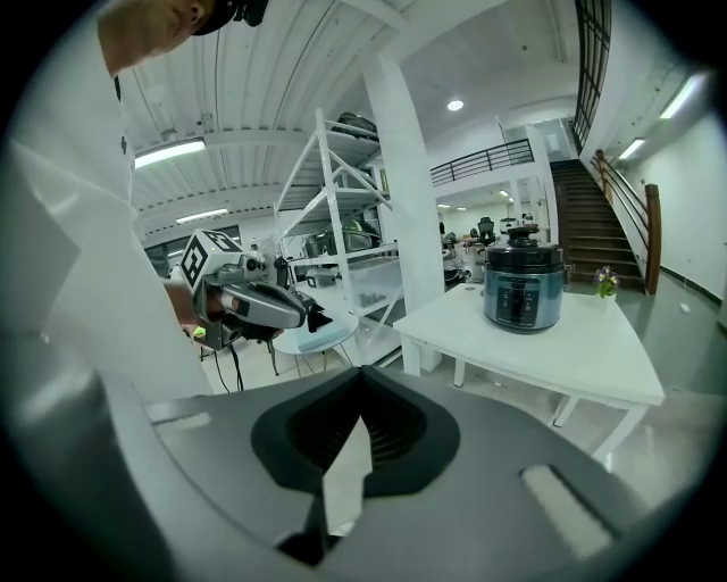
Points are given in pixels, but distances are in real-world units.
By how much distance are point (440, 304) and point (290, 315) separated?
691mm

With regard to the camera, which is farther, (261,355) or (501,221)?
(501,221)

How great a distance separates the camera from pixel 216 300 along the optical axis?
18.2cm

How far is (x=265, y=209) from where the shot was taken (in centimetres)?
471.7

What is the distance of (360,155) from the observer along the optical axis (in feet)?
4.249

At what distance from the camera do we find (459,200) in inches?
255.62

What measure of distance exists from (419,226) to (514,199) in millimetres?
5992

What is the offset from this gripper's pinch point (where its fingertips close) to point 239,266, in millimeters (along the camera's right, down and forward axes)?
(-172, -79, 106)

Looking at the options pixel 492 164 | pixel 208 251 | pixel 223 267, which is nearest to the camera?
pixel 208 251

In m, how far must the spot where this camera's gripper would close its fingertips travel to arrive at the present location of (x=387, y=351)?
1.392

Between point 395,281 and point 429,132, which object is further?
point 429,132

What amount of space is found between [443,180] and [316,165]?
6583 mm

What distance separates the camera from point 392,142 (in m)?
0.997

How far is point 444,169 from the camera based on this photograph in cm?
563.8

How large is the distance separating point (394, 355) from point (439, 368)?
395 millimetres

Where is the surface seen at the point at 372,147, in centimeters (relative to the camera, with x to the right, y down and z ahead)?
(5.6, -111.7, 117.5)

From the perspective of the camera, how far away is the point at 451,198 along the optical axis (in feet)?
20.799

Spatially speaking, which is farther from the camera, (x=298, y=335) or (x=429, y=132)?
(x=429, y=132)

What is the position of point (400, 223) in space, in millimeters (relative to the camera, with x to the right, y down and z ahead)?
(247, -433, 1155)

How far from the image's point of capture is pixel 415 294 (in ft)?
4.031

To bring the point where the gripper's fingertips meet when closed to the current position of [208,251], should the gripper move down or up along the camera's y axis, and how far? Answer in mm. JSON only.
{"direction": "up", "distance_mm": 93}

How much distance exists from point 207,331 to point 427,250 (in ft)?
3.972

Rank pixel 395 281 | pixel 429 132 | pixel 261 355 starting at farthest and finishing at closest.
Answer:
pixel 429 132
pixel 261 355
pixel 395 281

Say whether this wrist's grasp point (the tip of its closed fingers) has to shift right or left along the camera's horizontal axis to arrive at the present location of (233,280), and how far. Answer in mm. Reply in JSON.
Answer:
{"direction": "left", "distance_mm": 166}

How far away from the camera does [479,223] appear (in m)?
4.456

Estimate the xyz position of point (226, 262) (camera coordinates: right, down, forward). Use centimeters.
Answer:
(-18.3, -3.0, 19.0)

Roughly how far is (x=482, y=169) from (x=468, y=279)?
4991mm
